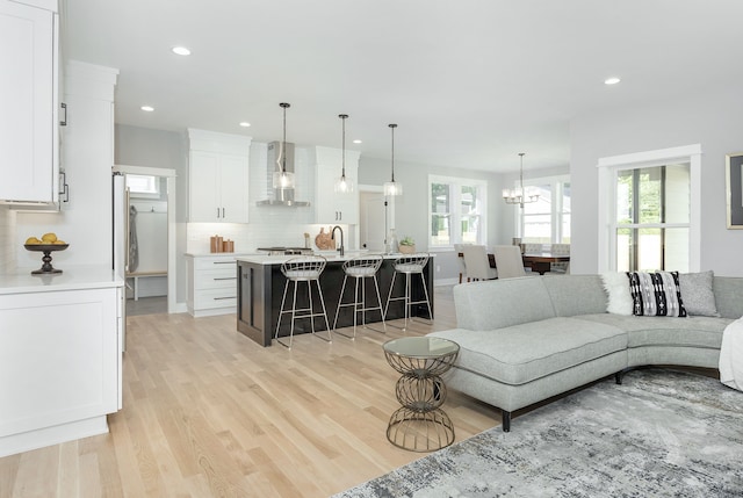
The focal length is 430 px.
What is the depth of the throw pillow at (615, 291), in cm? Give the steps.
Edges: (614, 271), (621, 315)
Actual size: about 39.9 cm
Size in pixels = sqrt((621 - 614)^2 + (315 - 271)^2) = 45 px
Depth = focal length * actual size / size in pixels = 430 * 39.9 / 45 = 381.3 cm
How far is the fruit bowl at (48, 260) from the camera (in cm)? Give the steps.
Edges: (24, 246), (68, 246)
Actual size: about 32.1 cm
Size in pixels = 68 - 24 = 44 px
Depth = focal length * actual size / size in pixels = 430 * 32.1 / 44 = 313.7 cm
